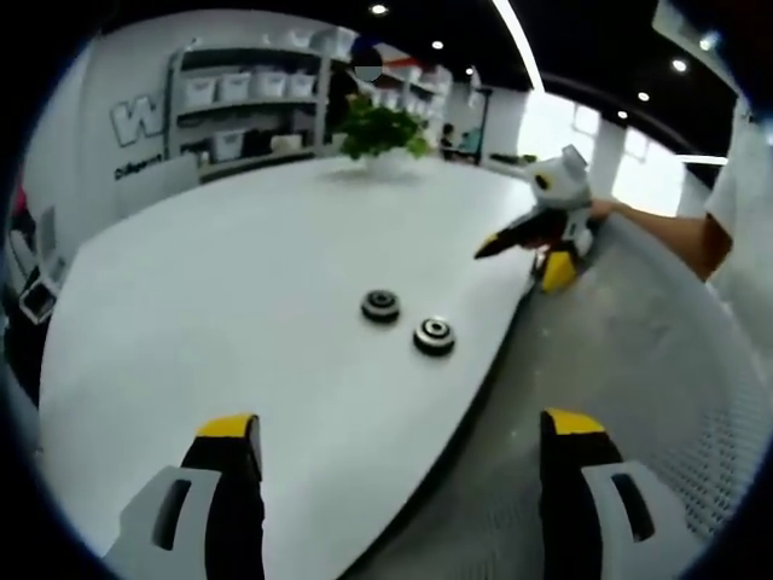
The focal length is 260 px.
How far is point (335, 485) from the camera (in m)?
0.144
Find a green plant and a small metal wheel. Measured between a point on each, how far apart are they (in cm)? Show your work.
Green plant: pixel (377, 129), depth ≈ 72.4 cm
Small metal wheel: pixel (433, 337), depth ≈ 25.0 cm
Gap across the image ≈ 60.4 cm
Depth gap = 72.4 - 25.0 = 47.4 cm
Total distance = sqrt(gap across the image^2 + depth gap^2) = sqrt(60.4^2 + 47.4^2) = 76.8 cm
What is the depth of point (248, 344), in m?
0.233
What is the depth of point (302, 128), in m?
2.310
